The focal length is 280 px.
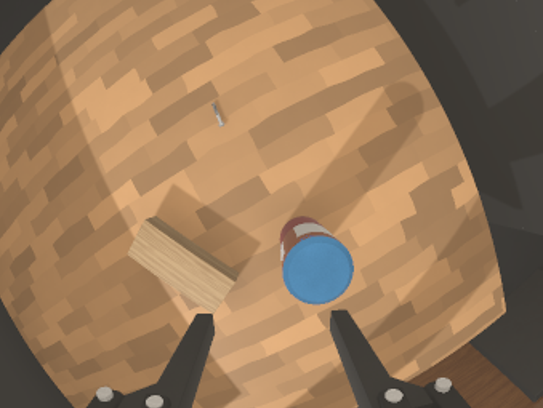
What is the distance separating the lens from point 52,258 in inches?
13.24

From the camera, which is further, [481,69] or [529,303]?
[529,303]

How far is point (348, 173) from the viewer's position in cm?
32.3

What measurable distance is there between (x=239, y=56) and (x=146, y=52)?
128 millimetres

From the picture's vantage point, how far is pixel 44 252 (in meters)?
0.34

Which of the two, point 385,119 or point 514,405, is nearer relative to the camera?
point 385,119

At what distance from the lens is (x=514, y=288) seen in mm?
1154

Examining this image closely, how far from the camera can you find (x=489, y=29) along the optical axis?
1.122 feet

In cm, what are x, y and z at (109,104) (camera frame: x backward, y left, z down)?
(-32.0, 21.4, -13.6)

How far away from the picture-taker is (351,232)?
12.90 inches

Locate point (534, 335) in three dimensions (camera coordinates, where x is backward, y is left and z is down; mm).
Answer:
(-810, -1244, 581)

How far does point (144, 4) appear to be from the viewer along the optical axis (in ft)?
1.01

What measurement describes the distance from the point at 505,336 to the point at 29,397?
5.735 feet

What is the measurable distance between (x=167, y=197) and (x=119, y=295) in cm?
15.8

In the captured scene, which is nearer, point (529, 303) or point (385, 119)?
point (385, 119)

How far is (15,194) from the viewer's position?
0.33 meters

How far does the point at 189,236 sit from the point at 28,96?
372mm
